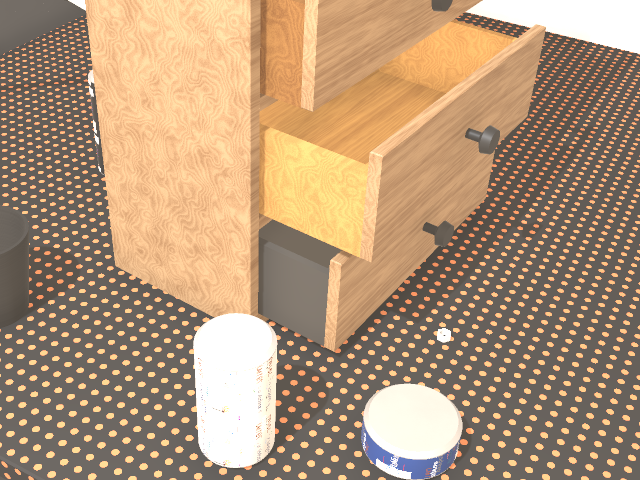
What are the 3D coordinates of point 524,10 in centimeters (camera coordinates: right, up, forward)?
(35.6, 40.0, 153.1)

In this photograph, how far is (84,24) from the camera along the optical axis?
146.0 cm

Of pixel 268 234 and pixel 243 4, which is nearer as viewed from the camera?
pixel 243 4

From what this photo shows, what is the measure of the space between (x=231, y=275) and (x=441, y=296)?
0.236 meters

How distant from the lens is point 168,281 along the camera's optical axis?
0.909 metres

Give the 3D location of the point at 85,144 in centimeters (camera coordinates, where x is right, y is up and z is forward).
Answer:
(-30.8, 12.5, 115.2)

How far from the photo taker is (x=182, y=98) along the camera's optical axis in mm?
764

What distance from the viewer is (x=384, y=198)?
72.6cm

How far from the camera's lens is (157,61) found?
75.9 centimetres

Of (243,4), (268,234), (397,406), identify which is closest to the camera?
(243,4)

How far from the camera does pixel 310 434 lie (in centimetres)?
77.5

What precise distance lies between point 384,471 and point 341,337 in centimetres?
14.7

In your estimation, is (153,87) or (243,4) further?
(153,87)

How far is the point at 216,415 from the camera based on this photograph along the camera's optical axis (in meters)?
0.703

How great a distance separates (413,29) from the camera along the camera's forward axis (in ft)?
2.660

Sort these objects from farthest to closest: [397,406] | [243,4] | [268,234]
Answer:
1. [268,234]
2. [397,406]
3. [243,4]

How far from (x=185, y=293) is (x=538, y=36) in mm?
451

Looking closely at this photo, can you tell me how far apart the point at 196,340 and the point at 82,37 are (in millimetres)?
882

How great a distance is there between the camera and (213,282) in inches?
34.07

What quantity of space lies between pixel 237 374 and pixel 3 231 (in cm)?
34.5

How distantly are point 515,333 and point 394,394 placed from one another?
187mm

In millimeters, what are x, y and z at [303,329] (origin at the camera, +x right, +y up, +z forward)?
(-16, -87, 854)

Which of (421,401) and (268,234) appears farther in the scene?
(268,234)
